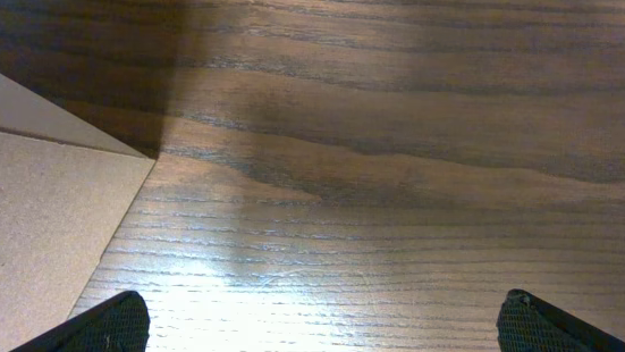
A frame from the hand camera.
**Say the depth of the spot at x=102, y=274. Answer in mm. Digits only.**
149

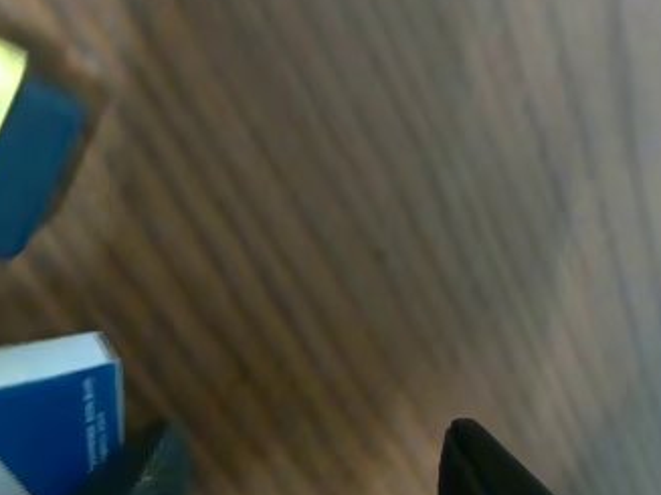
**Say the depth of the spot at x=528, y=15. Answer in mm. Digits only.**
131

